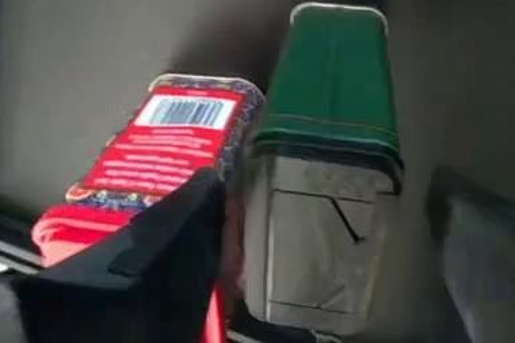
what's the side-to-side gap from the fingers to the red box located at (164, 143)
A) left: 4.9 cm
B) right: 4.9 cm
A)
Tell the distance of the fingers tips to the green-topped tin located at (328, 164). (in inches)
0.9 in
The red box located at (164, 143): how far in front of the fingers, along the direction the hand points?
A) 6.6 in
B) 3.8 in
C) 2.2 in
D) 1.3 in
D)
